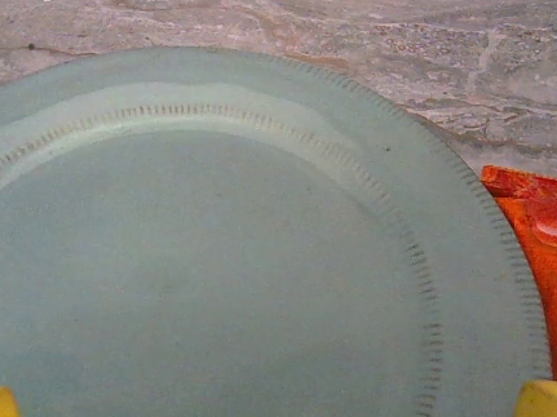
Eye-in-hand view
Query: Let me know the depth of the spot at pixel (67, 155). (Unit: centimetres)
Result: About 18.9 cm.
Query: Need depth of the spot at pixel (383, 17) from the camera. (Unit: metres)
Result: About 0.266 m.
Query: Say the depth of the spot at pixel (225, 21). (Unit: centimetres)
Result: About 26.1 cm.
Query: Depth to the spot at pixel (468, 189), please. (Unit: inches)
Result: About 6.6 in.
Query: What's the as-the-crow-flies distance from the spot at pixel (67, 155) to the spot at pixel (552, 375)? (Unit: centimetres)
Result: About 17.6 cm.
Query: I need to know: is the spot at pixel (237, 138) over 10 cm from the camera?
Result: Yes.
